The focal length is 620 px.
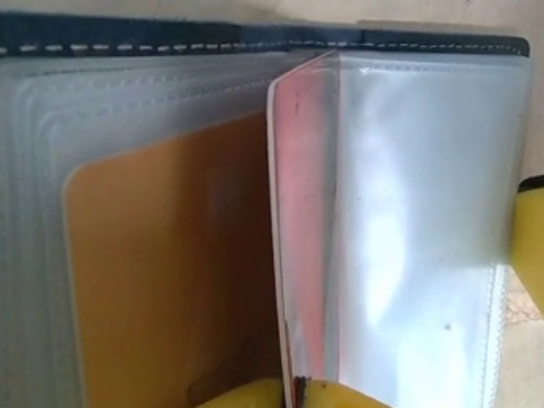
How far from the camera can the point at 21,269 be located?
0.08 m

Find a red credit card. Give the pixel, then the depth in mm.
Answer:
(297, 216), 108 mm

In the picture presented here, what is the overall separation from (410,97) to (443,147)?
0.02 metres

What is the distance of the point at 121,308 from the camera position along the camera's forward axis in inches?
3.63

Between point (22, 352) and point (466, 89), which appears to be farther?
point (466, 89)

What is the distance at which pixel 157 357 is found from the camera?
3.84 inches

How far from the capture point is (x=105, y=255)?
0.09m

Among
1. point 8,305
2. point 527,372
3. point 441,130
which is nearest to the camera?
point 8,305

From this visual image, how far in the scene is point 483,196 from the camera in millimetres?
144

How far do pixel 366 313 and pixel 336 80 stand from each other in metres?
0.05

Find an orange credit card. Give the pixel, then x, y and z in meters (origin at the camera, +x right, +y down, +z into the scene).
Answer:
(168,280), at (-0.016, 0.012, 0.097)

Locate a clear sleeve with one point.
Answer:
(425, 233)

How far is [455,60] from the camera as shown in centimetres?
13.0

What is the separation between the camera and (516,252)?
0.15 metres

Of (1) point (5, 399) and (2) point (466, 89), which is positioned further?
(2) point (466, 89)

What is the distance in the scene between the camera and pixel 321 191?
113mm

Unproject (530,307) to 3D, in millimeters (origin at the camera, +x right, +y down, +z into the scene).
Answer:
(82, 33, 192)

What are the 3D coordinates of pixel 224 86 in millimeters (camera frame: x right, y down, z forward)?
(-8, -19, 99)

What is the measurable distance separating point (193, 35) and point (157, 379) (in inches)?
2.14

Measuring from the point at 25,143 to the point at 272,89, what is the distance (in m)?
0.04
